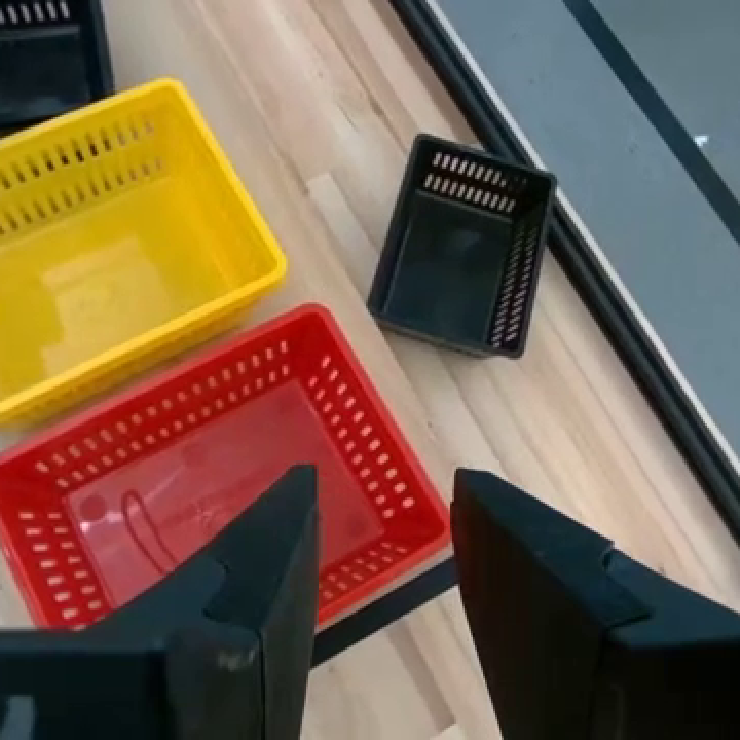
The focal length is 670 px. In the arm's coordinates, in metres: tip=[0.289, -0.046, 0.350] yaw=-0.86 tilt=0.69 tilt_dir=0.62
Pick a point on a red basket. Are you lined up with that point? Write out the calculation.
Red basket: at (118, 492)
Going straight down, the gripper lands at: (304, 576)
Gap right in the picture ~ -0.091 m
Gap up in the picture ~ 0.029 m
Picture right, in the arm's axes = (cos(yaw), sin(yaw)) = (cos(-0.86), sin(-0.86)) = (0.652, -0.758)
Picture up, in the arm's axes = (-sin(yaw), cos(yaw)) = (0.758, 0.652)
Move = gap right * picture right + gap up * picture up = -0.091 * (0.652, -0.758) + 0.029 * (0.758, 0.652) = (-0.037, 0.088) m
New position = tip + move = (0.289, -0.046) + (-0.037, 0.088) = (0.252, 0.042) m
Length of the move = sqrt((-0.037)**2 + 0.088**2) = 0.095 m
Lined up (within 0.02 m)? 0.095 >= 0.02, so no
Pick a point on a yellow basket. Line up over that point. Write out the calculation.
Yellow basket: at (68, 253)
Going straight down, the gripper lands at: (304, 576)
Gap right in the picture ~ -0.126 m
Gap up in the picture ~ 0.145 m
Picture right, in the arm's axes = (cos(yaw), sin(yaw)) = (cos(-0.86), sin(-0.86)) = (0.652, -0.758)
Picture up, in the arm's axes = (-sin(yaw), cos(yaw)) = (0.758, 0.652)
Move = gap right * picture right + gap up * picture up = -0.126 * (0.652, -0.758) + 0.145 * (0.758, 0.652) = (0.028, 0.190) m
New position = tip + move = (0.289, -0.046) + (0.028, 0.190) = (0.317, 0.144) m
Length of the move = sqrt(0.028**2 + 0.190**2) = 0.192 m
Lined up before the move (within 0.02 m)? 0.192 >= 0.02, so no
